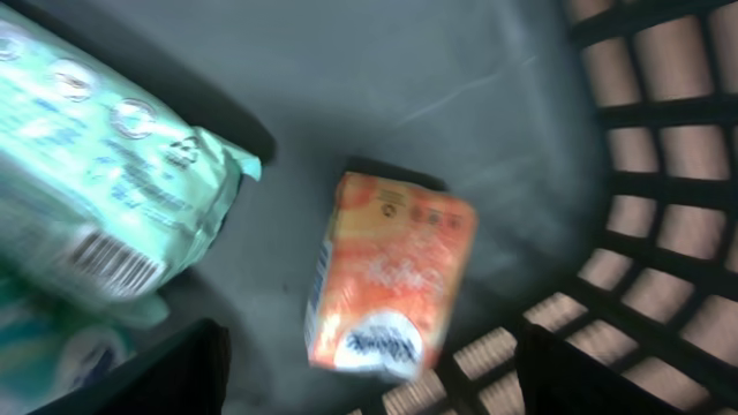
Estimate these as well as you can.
1. whats the distance gripper tips -> the orange packet near [400, 229]
about 0.051 m
2. For the tool to point directly at the green packet near [121, 178], does it move up or down in the camera picture?
up
3. does the tool need to go right to center on the green packet near [121, 178]
no
4. Forward distance along the approach axis, fingertips to the green packet near [121, 178]?
about 0.040 m
